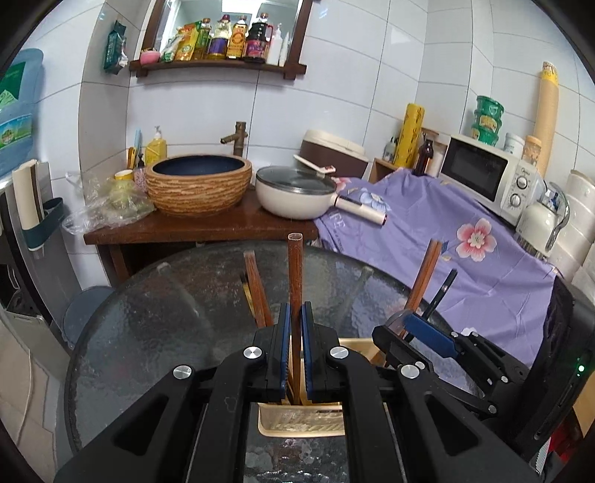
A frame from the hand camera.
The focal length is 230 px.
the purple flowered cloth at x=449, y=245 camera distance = 70.1cm
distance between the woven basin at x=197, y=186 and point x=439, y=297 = 61.5cm
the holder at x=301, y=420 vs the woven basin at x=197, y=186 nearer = the holder
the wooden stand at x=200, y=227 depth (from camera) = 62.8cm
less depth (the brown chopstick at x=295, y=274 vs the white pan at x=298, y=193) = the brown chopstick
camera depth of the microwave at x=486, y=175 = 63.0cm
